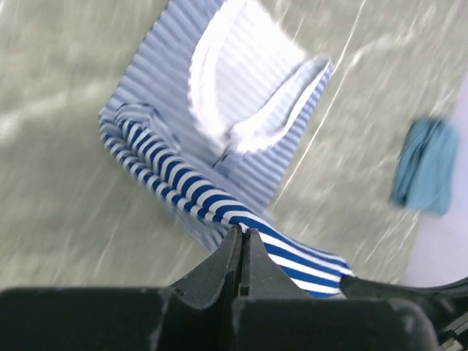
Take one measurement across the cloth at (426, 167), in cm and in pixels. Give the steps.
Physical size ~ 16.6 cm
Edges: (418, 210), (436, 119)
Apparent size = sqrt((436 - 418)**2 + (210 - 119)**2) = 93 px
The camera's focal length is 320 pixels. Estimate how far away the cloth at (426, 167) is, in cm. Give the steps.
Distance = focal length * physical size / apparent size = 320 * 16.6 / 93 = 57.1 cm
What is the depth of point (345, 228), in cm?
49.9
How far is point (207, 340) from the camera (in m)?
0.052
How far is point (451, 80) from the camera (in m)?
0.608
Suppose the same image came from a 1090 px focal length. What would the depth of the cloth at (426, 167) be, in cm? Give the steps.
Distance = focal length * physical size / apparent size = 1090 * 16.6 / 93 = 194.6 cm
